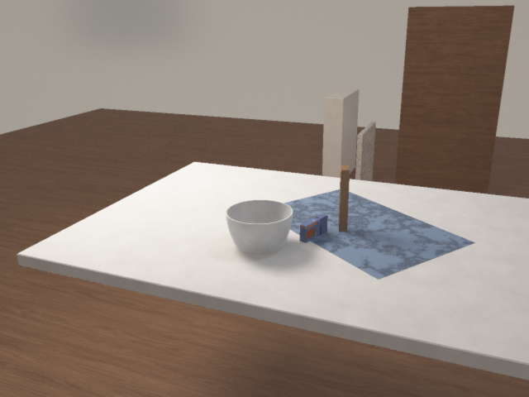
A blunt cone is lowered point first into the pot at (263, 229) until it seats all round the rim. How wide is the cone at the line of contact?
about 5.5 in

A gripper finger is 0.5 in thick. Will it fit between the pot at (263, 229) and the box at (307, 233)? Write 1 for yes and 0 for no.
1

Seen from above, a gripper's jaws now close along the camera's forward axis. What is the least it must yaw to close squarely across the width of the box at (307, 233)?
about 50°

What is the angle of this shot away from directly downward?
about 70°

